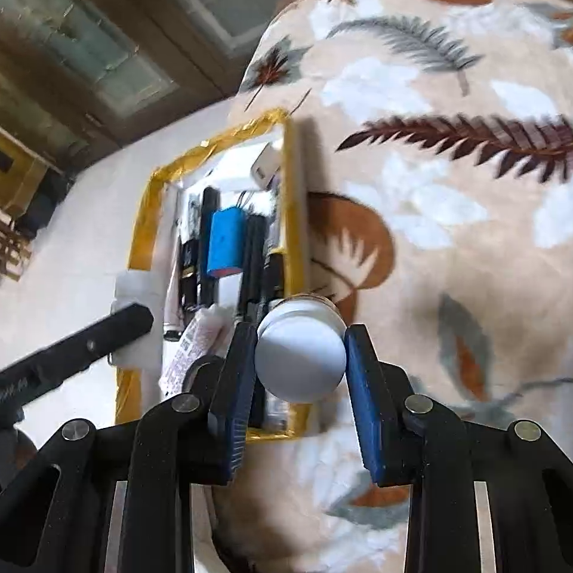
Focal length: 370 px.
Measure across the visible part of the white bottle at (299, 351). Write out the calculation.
Actual span: about 3.6 cm
Opposite edges: (299, 403), (301, 295)
Span in the image = sqrt((301 - 299)^2 + (403 - 295)^2) = 108 px
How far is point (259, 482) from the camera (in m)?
0.228
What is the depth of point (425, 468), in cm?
6.4
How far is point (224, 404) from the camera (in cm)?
8.2
